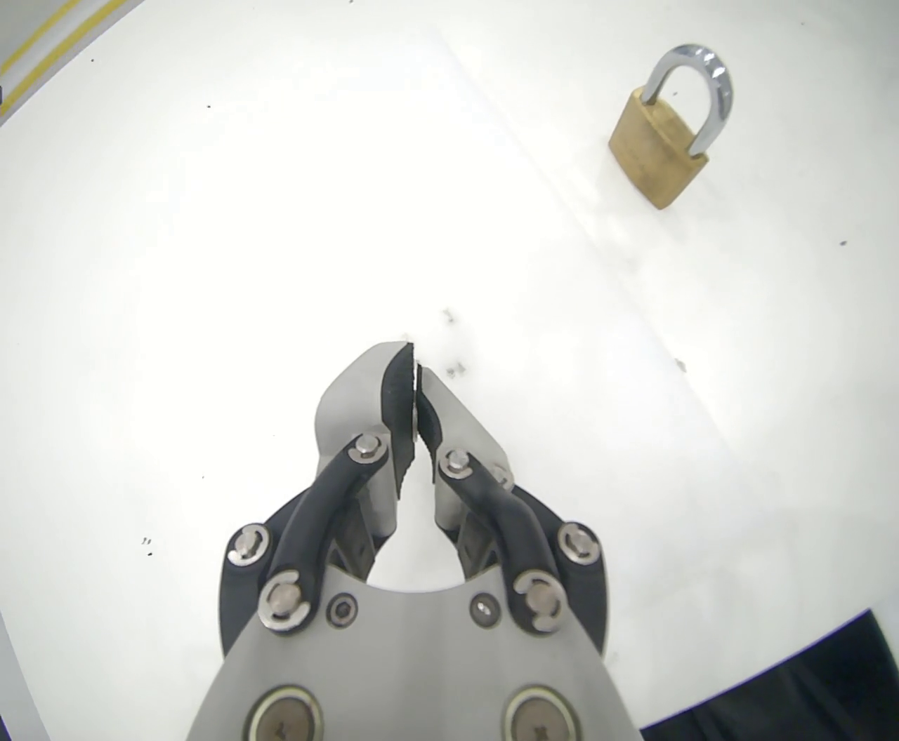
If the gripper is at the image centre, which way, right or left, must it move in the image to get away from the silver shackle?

left

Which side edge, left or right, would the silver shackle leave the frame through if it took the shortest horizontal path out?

right

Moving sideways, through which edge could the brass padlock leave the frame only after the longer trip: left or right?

left

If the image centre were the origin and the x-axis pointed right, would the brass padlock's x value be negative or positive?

positive

